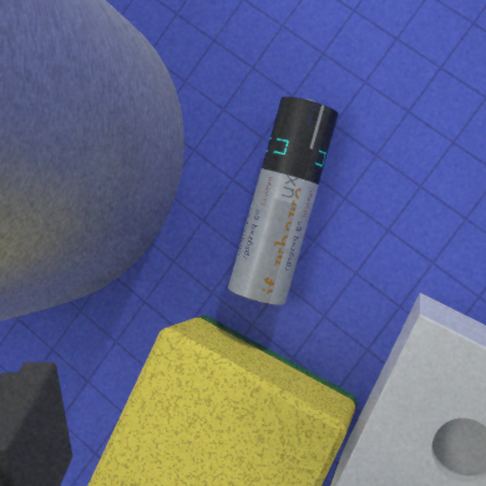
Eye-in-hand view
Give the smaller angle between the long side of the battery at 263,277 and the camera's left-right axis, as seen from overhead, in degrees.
74 deg.
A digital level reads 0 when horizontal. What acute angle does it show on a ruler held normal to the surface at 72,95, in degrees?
0 deg.
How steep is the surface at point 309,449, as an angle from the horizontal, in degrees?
0 deg.
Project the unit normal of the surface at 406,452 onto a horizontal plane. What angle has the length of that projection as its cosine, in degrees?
90 deg.
